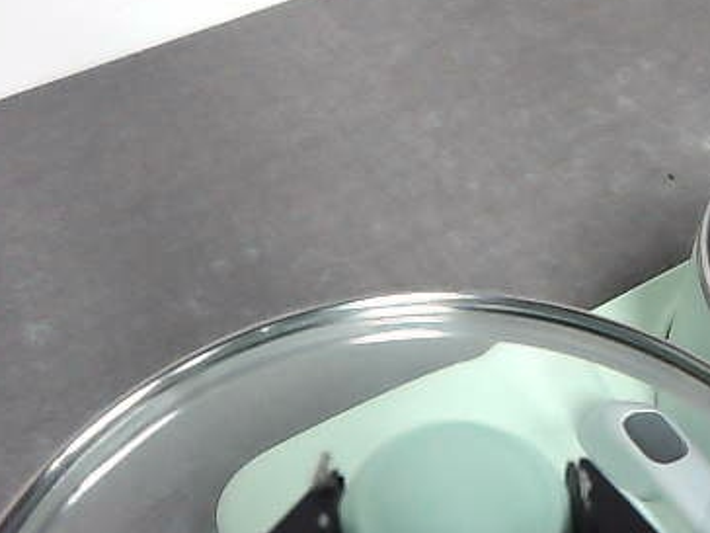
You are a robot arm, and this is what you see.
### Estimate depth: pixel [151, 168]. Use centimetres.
56.6 cm

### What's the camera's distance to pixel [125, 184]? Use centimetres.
55.9 cm

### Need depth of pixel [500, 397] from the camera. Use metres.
0.183 m

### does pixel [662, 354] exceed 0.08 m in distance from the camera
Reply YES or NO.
YES

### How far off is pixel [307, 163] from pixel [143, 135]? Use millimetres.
109 mm

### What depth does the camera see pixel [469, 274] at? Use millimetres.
495 mm

